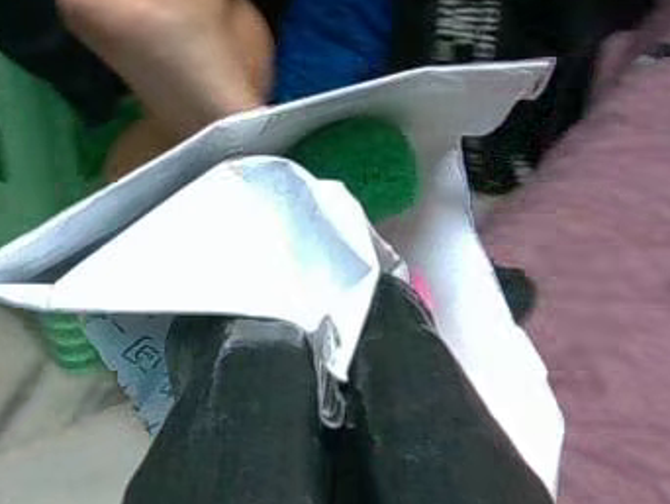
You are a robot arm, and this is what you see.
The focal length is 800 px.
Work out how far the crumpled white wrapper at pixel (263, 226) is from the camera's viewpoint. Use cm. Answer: The crumpled white wrapper at pixel (263, 226) has a depth from the camera of 9 centimeters.
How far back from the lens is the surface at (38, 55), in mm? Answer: The depth of the surface at (38, 55) is 715 millimeters.
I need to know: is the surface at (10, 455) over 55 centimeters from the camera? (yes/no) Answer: yes
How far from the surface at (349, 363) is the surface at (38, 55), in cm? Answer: distance from the surface at (38, 55) to the surface at (349, 363) is roughly 73 centimeters
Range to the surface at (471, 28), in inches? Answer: The camera sees the surface at (471, 28) at a depth of 47 inches.
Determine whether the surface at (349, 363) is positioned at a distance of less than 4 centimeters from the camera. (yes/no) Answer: no
